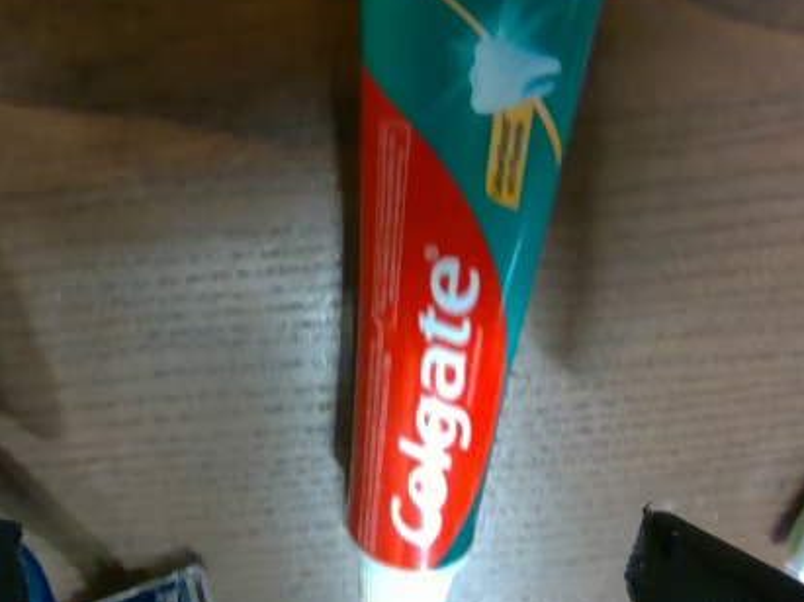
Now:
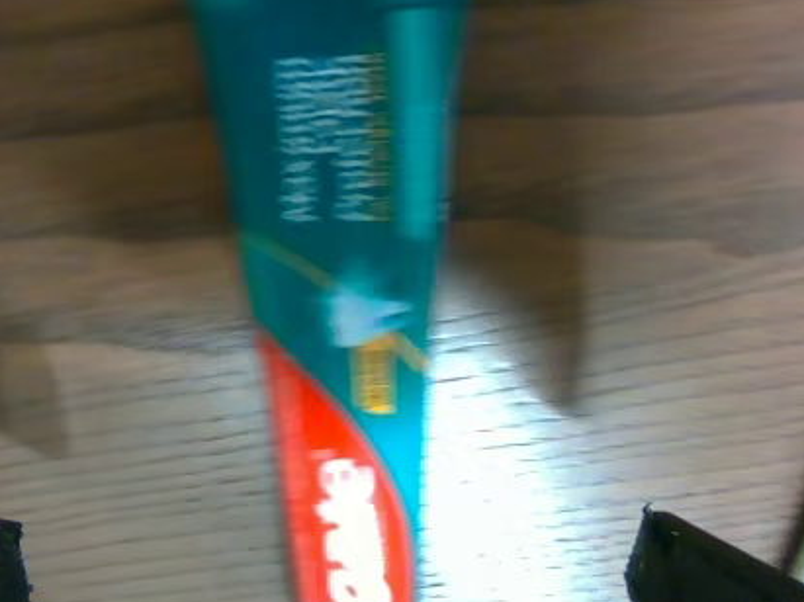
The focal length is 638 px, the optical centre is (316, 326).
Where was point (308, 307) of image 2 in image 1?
[447, 56]
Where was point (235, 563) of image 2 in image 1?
[276, 408]
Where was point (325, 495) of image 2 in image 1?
[431, 306]
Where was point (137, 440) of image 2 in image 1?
[182, 250]
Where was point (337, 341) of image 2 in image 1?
[475, 105]
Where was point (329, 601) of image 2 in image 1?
[410, 433]
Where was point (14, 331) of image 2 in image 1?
[43, 92]
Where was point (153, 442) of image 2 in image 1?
[201, 253]
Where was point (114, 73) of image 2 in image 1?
out of view
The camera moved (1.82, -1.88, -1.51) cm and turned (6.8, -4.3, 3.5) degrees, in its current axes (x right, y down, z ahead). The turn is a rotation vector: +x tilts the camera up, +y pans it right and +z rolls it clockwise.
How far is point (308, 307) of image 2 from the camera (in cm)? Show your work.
Match in image 1: (447, 56)
Lens distortion: small
With the camera's turn undone = (447, 56) rotated by (-6.8, 4.3, -3.5) degrees = (477, 129)
Parallax in y = 129 − 307 = -178 px
Pixels from centre = 129 − 326 = -197 px
Depth = (focal length × move down − pixels from centre × move ahead) ÷ parallax = (638 × (-1.88) − (-197) × (-1.51)) ÷ (-178) = (-1199.44 − 297.47) ÷ (-178) = -1496.91 ÷ (-178) = 8.4 cm
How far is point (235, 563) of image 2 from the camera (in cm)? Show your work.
Match in image 1: (276, 408)
Lens distortion: small
With the camera's turn undone = (276, 408) rotated by (-6.8, 4.3, -3.5) degrees = (331, 487)
Parallax in x = 331 − 235 = 96 px
Pixels from centre = 331 − 316 = 15 px
Depth = (focal length × move right − pixels from centre × move ahead) ÷ parallax = (638 × 1.82 − 15 × (-1.51)) ÷ 96 = (1161.16 − (-22.65)) ÷ 96 = 1183.81 ÷ 96 = 12.3 cm
